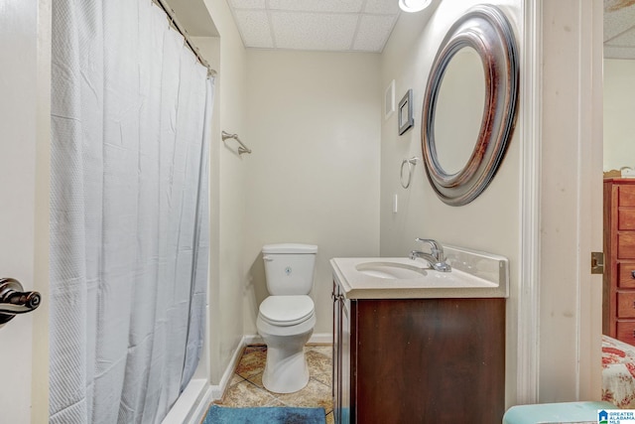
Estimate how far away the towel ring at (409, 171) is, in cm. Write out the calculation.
Edge pixels: (414, 156), (403, 188)
True span ≈ 20.1 cm
Span in pixels = √((414 - 403)² + (188 - 156)²) = 34 px
Focal length ≈ 280 px
Distance from the camera = focal length × true span / span in pixels = 280 × 20.1 / 34 = 165.5 cm
